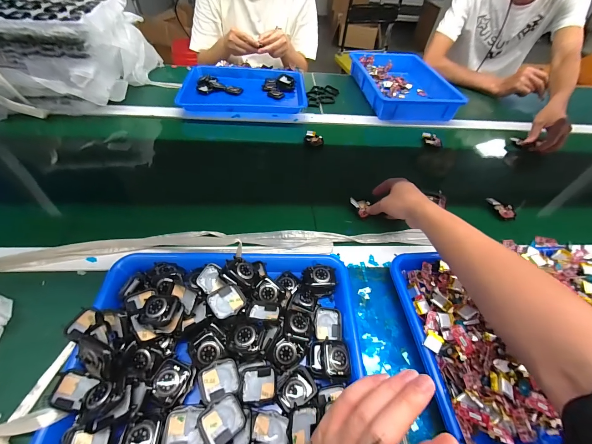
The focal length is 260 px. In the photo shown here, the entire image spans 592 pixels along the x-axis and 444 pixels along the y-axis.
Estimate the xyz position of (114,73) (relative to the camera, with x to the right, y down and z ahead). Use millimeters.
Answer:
(-448, -369, 653)

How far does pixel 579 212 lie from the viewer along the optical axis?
3.104 ft

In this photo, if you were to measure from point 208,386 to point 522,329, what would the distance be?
0.326m

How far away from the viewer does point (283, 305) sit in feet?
1.183

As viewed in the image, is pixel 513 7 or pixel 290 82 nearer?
pixel 290 82

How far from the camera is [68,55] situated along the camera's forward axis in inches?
22.65

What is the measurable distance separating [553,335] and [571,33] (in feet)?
3.355

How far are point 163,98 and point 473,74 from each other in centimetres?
96.8

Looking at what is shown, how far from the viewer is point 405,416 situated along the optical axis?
17.1cm

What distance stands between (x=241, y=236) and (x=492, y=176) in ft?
4.144

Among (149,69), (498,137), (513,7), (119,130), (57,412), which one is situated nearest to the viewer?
(57,412)

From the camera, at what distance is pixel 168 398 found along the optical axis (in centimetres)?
28.2

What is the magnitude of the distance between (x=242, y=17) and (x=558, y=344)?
3.611ft

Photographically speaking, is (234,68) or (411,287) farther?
(234,68)

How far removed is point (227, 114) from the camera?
0.682m

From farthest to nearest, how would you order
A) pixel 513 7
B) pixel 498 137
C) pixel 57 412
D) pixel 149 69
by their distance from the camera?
pixel 498 137, pixel 513 7, pixel 149 69, pixel 57 412

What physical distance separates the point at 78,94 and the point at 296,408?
734 mm

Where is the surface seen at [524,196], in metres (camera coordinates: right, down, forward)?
(0.963, -0.108, 1.114)

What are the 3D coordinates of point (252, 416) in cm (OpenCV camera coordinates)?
(-4.7, 21.2, 28.9)

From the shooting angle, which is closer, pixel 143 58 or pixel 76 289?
pixel 76 289

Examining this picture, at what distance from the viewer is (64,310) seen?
362 mm

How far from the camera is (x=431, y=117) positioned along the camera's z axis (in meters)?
0.728

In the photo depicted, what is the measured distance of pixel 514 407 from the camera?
0.296 metres
